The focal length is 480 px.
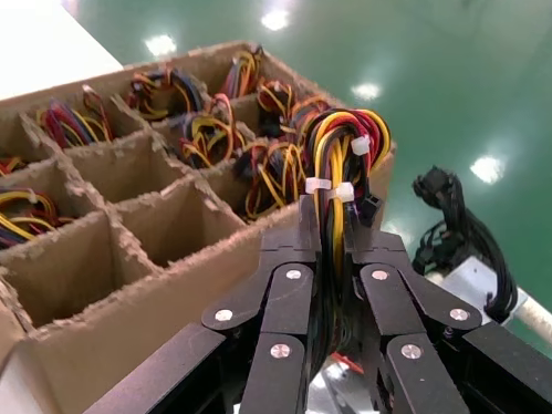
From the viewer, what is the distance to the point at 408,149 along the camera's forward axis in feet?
6.838

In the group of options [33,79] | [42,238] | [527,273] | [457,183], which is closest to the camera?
[42,238]

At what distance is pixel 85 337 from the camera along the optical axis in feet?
1.078

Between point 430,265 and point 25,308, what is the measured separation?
0.410m

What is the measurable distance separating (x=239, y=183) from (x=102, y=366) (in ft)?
0.719

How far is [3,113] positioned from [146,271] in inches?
9.09

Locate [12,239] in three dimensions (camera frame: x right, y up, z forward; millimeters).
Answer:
(-203, -25, 378)

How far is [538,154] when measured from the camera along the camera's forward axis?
2.174 meters

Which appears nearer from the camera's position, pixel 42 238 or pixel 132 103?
pixel 42 238

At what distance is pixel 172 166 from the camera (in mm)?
479

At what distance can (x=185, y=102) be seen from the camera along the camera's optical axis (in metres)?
0.537

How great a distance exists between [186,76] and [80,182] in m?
0.169

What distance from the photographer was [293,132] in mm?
479

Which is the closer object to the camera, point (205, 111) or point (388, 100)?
point (205, 111)

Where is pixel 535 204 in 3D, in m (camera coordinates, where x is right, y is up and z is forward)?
(1.068, 0.011, 1.930)

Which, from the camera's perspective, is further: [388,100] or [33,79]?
[388,100]

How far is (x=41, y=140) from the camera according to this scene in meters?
0.461

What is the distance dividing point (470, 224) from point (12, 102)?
0.450m

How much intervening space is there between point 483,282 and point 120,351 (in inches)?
12.67

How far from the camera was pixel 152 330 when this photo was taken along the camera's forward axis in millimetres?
373

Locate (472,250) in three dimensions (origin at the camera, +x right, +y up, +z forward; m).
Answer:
(0.216, -0.048, 0.520)

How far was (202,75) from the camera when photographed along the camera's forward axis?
1.973 ft

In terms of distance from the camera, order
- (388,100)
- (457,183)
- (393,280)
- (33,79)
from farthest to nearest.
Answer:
(388,100) > (33,79) > (457,183) > (393,280)
